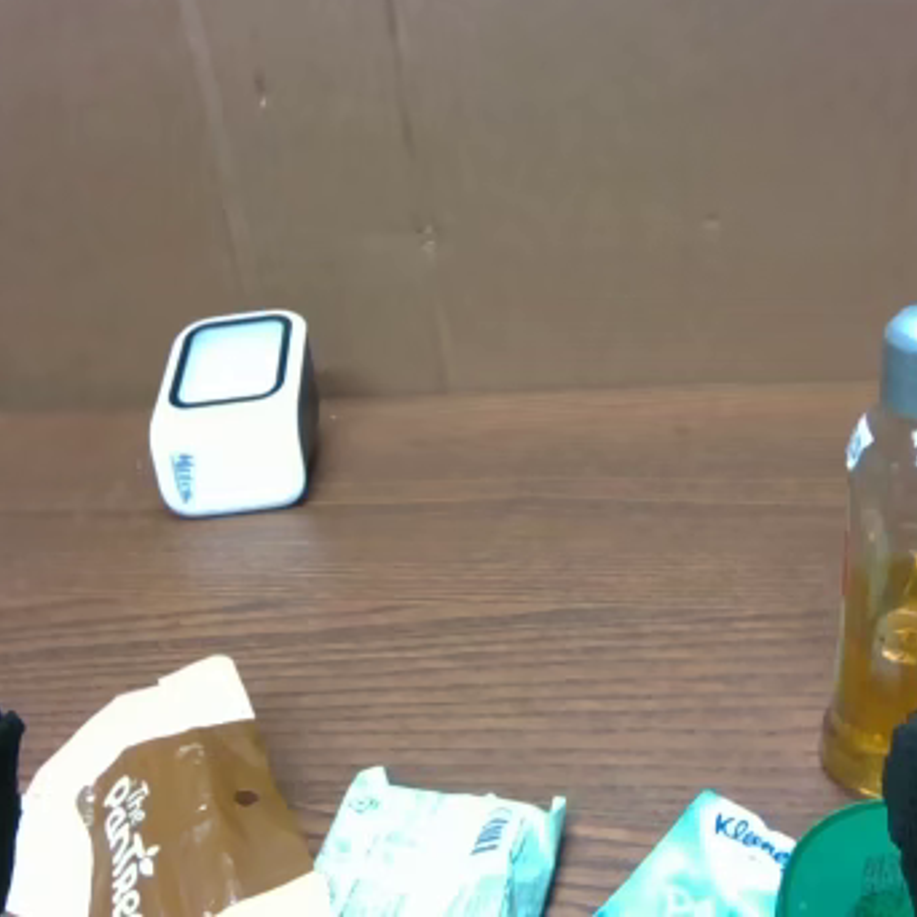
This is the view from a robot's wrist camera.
1. How far off is the green packet at (x=430, y=851) from the hand's fingertips? Roughly is fine.
203 mm
2. Along the approach vector, what's the offset from the TCP to the teal packet at (x=709, y=875)? Roughly is fine.
100 mm
3. how much to move the arm left or right and up or down so it lines up with the teal packet at (x=709, y=875)
Roughly is fine.
Right 67 mm; down 146 mm
